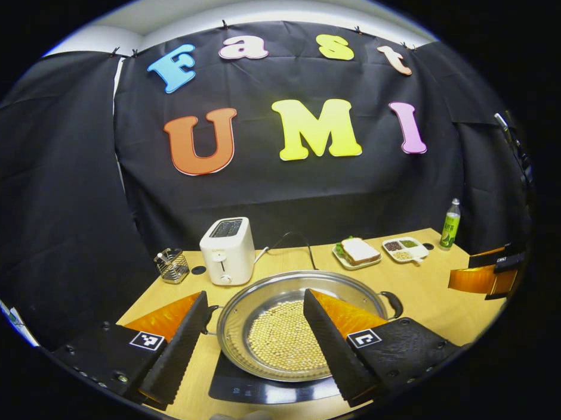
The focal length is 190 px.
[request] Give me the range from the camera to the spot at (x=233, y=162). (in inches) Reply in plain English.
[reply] The spot at (x=233, y=162) has a depth from the camera of 28.0 in.
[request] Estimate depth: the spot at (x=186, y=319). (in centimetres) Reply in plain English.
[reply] The spot at (x=186, y=319) has a depth from the camera of 8.9 cm.
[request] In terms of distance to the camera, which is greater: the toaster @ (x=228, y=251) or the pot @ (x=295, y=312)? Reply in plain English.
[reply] In terms of distance to the camera, between the toaster @ (x=228, y=251) and the pot @ (x=295, y=312) the larger belongs to the toaster.
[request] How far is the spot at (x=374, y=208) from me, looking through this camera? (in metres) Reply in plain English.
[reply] Along the camera's viewing axis, the spot at (x=374, y=208) is 0.786 m out.
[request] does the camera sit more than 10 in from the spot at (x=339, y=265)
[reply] yes
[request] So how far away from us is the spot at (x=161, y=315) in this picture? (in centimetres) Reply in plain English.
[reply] In camera coordinates, the spot at (x=161, y=315) has a depth of 8.8 cm.
